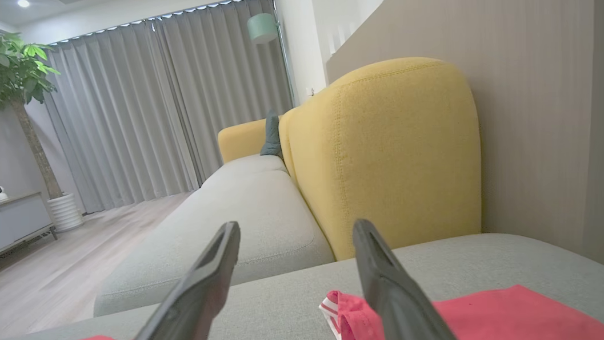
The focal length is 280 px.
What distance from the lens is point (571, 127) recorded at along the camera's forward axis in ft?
1.35

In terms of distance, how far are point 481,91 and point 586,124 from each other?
0.692ft

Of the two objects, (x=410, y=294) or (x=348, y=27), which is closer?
(x=410, y=294)

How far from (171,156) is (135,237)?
5.678 ft

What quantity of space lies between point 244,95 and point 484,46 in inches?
133.92

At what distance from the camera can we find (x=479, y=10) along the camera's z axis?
1.807 feet

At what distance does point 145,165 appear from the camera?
3600mm

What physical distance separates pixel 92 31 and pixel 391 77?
158.98 inches

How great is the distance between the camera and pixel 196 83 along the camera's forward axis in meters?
3.60

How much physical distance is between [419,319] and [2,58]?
12.510 ft

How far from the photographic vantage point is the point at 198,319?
0.07 meters

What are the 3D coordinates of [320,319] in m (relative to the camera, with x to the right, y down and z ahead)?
(0.021, 0.168, 0.301)

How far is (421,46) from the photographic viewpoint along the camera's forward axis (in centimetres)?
75.9

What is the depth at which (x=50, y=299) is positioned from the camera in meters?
1.31

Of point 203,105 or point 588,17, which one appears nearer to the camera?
point 588,17

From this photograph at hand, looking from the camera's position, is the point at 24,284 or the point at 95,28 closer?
the point at 24,284

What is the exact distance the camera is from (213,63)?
3.60 metres

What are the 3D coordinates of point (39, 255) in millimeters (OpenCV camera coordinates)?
(-2183, 697, 2140)

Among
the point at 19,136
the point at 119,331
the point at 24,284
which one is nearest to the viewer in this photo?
the point at 119,331

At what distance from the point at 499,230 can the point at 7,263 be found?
3.34 meters

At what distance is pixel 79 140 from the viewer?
11.274 ft

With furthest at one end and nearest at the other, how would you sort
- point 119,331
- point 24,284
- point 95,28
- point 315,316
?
point 95,28
point 24,284
point 119,331
point 315,316

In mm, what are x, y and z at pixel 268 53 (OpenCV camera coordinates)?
(-414, -1428, 3679)
